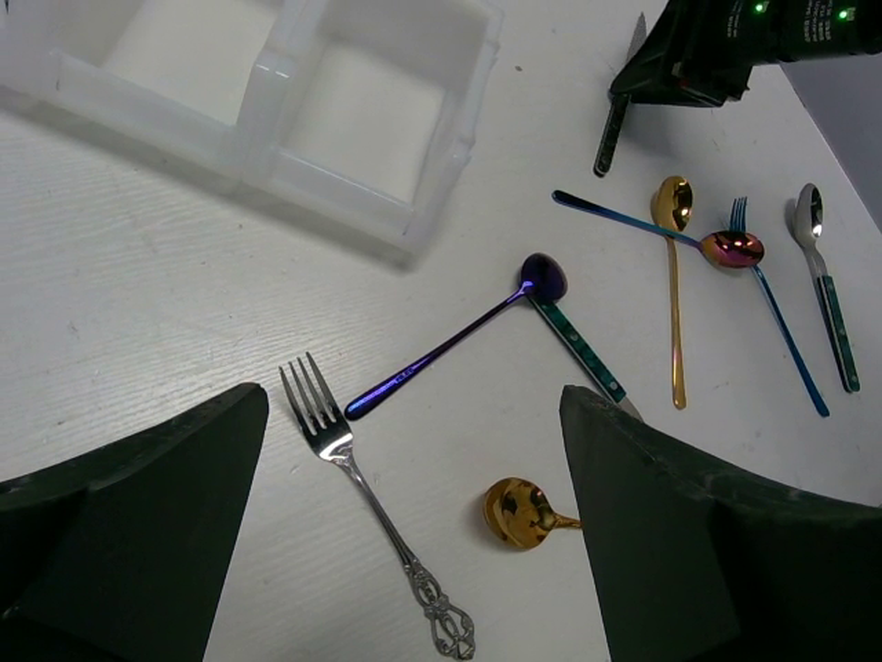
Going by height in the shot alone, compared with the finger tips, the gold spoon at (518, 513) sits lower.
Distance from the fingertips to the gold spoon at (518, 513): 21 centimetres.
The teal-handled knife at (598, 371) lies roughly 28 centimetres from the fingertips.
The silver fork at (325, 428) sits 19 centimetres from the gripper's fingertips.
